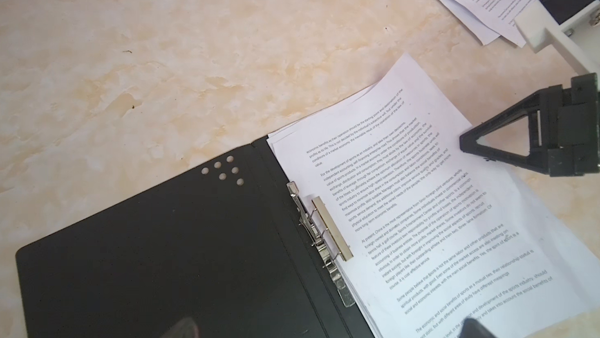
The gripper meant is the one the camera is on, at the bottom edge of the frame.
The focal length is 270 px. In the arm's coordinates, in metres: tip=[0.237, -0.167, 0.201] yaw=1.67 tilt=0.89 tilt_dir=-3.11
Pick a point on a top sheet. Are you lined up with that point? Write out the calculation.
Top sheet: at (432, 205)
Going straight down, the gripper lands at: (306, 319)
Offset right in the picture ≈ 0.143 m
Offset up in the picture ≈ 0.110 m
Picture right, in the arm's axes = (cos(yaw), sin(yaw)) = (cos(1.67), sin(1.67)) = (-0.099, 0.995)
Picture up, in the arm's axes = (-sin(yaw), cos(yaw)) = (-0.995, -0.099)
Move = offset right · picture right + offset up · picture up = 0.143 · (-0.099, 0.995) + 0.110 · (-0.995, -0.099) = (-0.124, 0.131) m
New position = tip + move = (0.237, -0.167) + (-0.124, 0.131) = (0.113, -0.036) m
Length of the move = √((-0.124)² + 0.131²) = 0.180 m
Lined up (within 0.02 m)? 0.180 ≥ 0.02, so no
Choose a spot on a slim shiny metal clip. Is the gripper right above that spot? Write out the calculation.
Slim shiny metal clip: at (326, 235)
Going straight down, the gripper lands at: (306, 319)
Offset right in the picture ≈ 0.017 m
Offset up in the picture ≈ 0.073 m
Picture right, in the arm's axes = (cos(yaw), sin(yaw)) = (cos(1.67), sin(1.67)) = (-0.099, 0.995)
Picture up, in the arm's axes = (-sin(yaw), cos(yaw)) = (-0.995, -0.099)
Move = offset right · picture right + offset up · picture up = 0.017 · (-0.099, 0.995) + 0.073 · (-0.995, -0.099) = (-0.074, 0.010) m
New position = tip + move = (0.237, -0.167) + (-0.074, 0.010) = (0.163, -0.157) m
Length of the move = √((-0.074)² + 0.010²) = 0.075 m
Lined up (within 0.02 m)? 0.075 ≥ 0.02, so no
